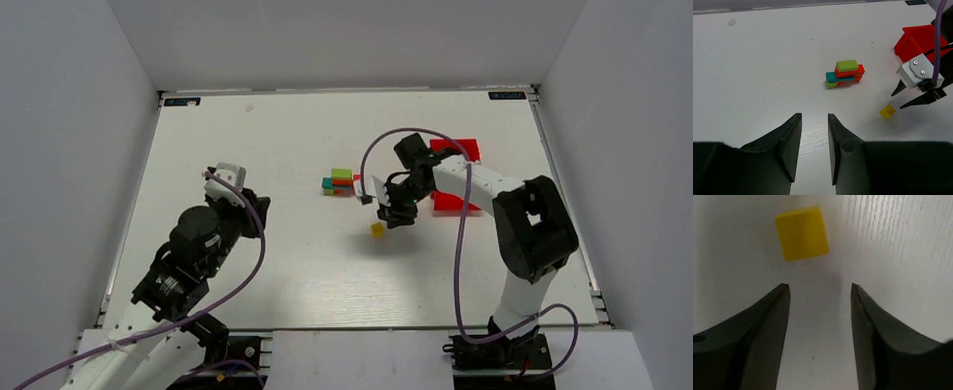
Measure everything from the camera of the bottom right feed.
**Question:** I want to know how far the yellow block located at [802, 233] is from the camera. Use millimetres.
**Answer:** 144mm.

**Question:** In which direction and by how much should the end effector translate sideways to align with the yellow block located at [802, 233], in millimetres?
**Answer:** Left by 9mm.

